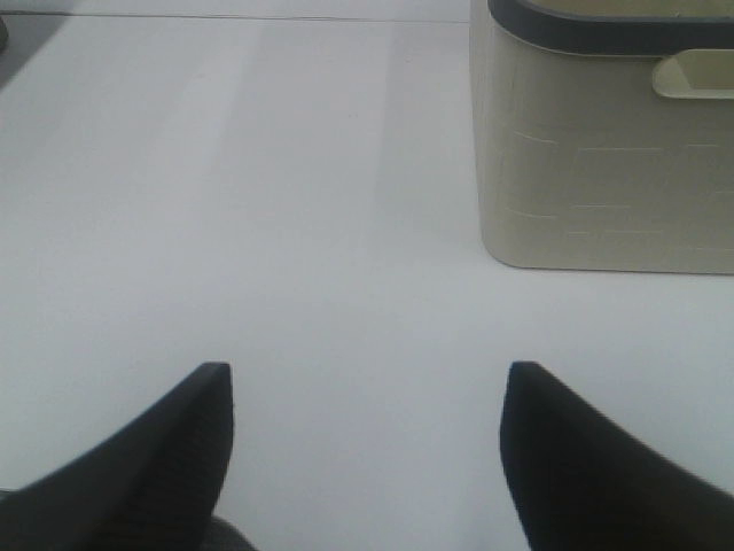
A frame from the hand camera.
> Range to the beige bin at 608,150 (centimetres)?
32.2 cm
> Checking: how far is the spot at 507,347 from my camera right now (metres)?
0.384 m
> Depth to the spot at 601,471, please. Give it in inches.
3.1 in
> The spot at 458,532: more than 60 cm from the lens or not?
nope
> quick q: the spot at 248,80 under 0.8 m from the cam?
yep
